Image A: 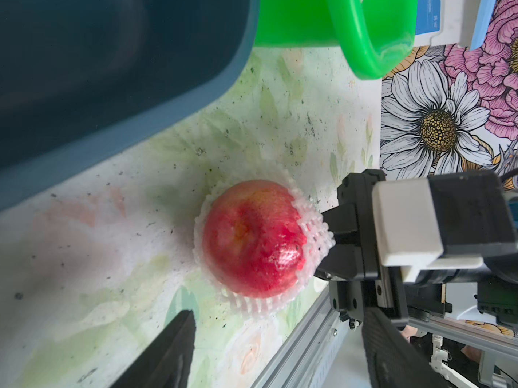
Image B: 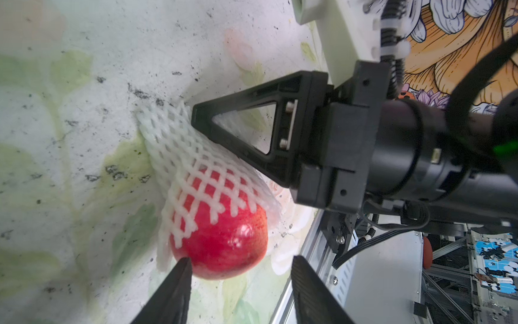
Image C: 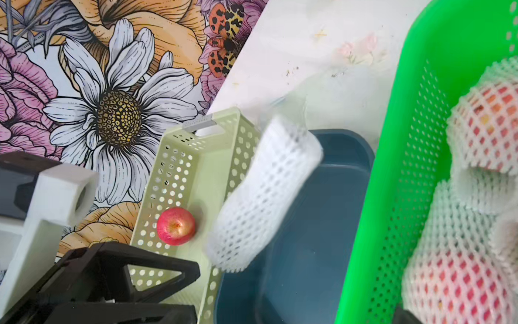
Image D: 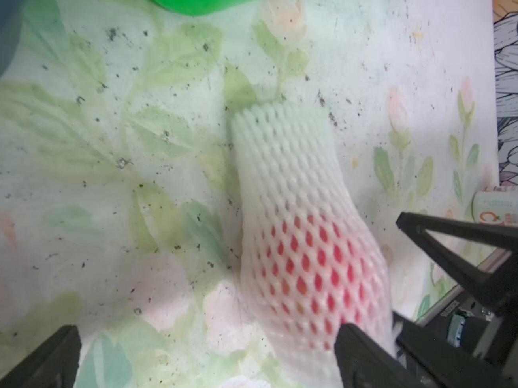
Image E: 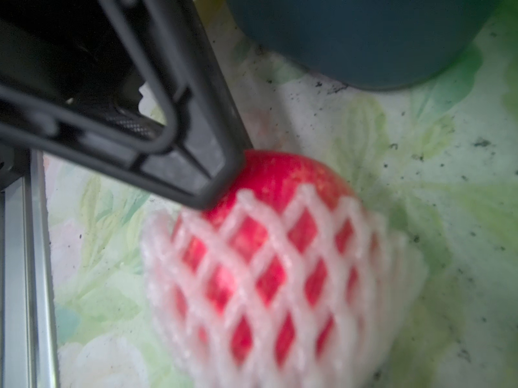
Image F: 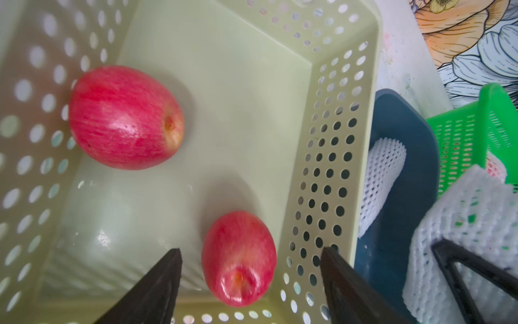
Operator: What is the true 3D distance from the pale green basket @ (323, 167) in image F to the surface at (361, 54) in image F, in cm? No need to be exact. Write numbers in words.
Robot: Eleven centimetres.
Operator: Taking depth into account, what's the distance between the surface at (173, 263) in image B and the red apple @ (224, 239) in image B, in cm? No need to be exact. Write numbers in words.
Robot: Six centimetres.
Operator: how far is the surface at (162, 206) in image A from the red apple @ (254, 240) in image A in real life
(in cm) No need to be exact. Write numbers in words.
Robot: Five centimetres.
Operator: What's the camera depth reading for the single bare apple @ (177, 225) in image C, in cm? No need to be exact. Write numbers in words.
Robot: Forty-three centimetres.
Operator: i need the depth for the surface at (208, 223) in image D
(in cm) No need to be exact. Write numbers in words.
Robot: Fifteen centimetres.
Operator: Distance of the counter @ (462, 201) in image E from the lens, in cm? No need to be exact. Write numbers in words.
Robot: Nine centimetres.
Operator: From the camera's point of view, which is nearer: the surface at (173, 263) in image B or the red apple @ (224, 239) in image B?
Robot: The red apple @ (224, 239) in image B.
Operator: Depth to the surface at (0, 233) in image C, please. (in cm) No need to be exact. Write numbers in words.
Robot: Sixteen centimetres.
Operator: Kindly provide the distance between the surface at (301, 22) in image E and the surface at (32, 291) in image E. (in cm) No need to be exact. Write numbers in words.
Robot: Twenty-three centimetres.
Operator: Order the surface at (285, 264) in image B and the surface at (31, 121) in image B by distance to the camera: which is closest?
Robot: The surface at (31, 121) in image B.
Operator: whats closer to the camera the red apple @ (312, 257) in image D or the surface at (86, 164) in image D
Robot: The surface at (86, 164) in image D.
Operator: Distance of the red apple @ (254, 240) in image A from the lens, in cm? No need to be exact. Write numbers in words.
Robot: Twelve centimetres.
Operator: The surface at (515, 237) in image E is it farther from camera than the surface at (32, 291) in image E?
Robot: No.
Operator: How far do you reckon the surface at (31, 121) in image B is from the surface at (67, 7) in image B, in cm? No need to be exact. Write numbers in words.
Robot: Seven centimetres.
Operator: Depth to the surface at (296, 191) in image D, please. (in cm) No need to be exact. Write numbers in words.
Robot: Fifteen centimetres.
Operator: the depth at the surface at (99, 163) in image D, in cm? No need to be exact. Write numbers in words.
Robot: Eleven centimetres.
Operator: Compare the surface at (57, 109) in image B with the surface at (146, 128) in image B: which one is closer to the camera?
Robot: The surface at (57, 109) in image B.
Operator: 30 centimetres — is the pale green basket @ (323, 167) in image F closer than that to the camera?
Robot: Yes.
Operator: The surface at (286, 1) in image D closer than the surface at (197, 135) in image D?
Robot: No.
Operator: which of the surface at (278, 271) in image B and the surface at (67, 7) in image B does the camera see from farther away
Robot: The surface at (278, 271) in image B.
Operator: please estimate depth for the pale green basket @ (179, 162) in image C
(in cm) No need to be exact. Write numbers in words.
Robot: Fifty-one centimetres.
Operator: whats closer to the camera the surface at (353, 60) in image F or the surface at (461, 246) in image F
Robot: The surface at (461, 246) in image F.
